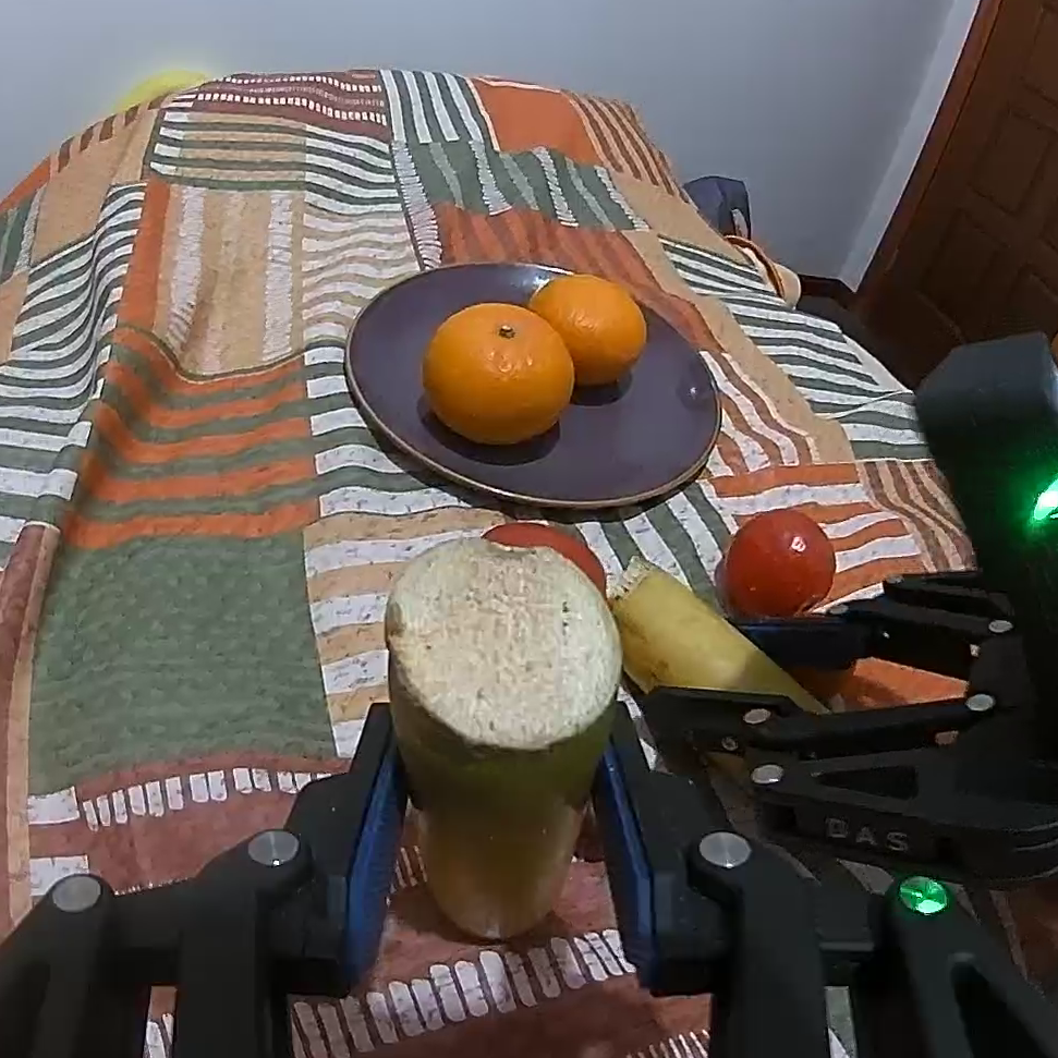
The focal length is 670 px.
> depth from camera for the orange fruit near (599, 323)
31.7 cm
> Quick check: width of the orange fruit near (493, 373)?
6.7 cm
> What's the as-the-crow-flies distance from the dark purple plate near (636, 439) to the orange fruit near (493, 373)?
9.0 cm
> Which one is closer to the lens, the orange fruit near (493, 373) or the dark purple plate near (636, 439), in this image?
the orange fruit
